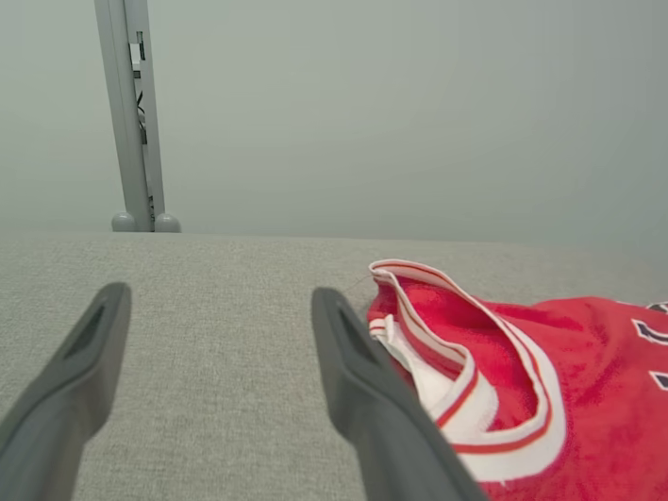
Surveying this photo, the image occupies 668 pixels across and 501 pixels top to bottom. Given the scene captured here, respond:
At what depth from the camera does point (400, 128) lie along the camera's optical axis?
65.0cm

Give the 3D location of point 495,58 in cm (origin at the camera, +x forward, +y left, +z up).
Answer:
(61.8, -18.9, 23.1)

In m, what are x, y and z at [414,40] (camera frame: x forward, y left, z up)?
(0.598, -0.093, 0.254)

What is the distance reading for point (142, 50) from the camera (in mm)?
568

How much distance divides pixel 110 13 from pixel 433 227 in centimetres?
53.1

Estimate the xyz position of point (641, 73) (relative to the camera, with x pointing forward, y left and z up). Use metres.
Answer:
(0.641, -0.361, 0.212)

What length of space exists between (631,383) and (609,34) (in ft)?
1.690

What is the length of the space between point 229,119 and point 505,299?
1.412ft

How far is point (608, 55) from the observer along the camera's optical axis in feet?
2.058

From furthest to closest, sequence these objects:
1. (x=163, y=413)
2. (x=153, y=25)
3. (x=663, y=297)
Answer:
(x=153, y=25)
(x=663, y=297)
(x=163, y=413)

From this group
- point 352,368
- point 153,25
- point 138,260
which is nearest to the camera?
point 352,368

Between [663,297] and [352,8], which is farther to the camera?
[352,8]

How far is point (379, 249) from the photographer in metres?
0.420

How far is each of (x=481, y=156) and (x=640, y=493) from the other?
53.5 centimetres

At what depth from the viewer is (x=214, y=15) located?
21.91 inches

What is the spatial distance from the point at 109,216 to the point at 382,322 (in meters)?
0.553

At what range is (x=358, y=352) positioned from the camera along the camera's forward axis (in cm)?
9.0

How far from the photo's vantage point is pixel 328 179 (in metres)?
0.676

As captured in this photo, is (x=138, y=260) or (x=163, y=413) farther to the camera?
(x=138, y=260)

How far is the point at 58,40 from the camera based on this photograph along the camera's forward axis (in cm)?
54.4

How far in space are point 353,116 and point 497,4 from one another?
0.649ft

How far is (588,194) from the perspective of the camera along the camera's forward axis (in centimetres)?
72.1

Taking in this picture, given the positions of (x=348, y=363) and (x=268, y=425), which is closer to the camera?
(x=348, y=363)
